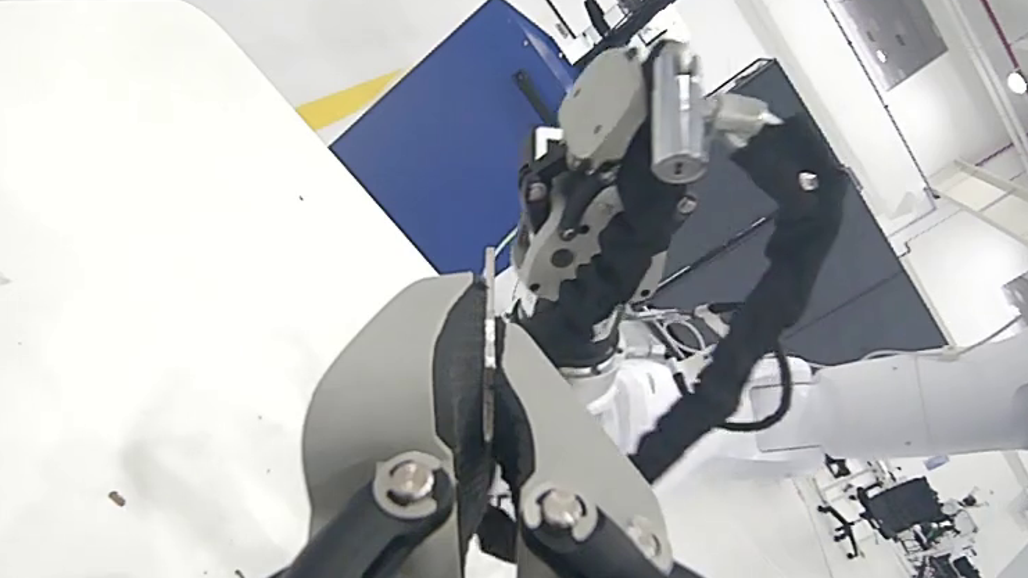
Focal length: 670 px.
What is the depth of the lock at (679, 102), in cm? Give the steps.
True span ~ 5.6 cm
Opposite edges: (678, 41), (682, 184)
Span in the image = sqrt((682 - 678)**2 + (184 - 41)**2) = 143 px
Depth = focal length * true span / span in the image = 670 * 5.6 / 143 = 26.2 cm
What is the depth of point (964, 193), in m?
6.38
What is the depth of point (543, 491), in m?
0.09
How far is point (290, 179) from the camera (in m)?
0.67
